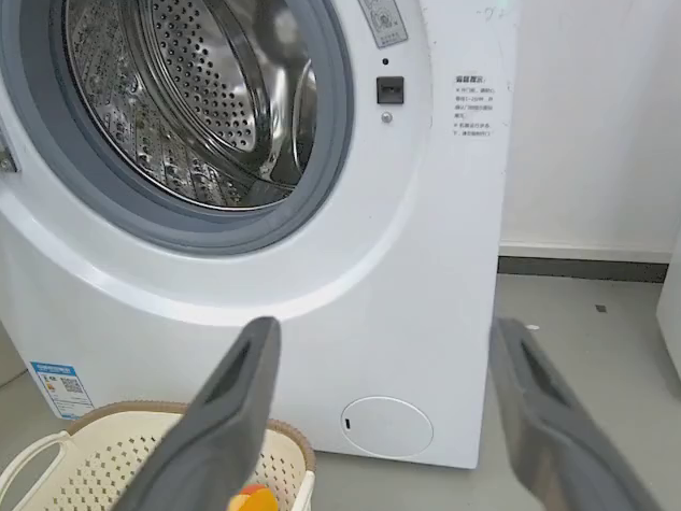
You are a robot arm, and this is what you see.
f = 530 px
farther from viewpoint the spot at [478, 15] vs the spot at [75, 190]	the spot at [75, 190]
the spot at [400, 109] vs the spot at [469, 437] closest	the spot at [400, 109]
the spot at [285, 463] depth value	58.3 cm
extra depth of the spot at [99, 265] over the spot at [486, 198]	17.4 cm
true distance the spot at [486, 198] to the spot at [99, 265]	44.1 cm
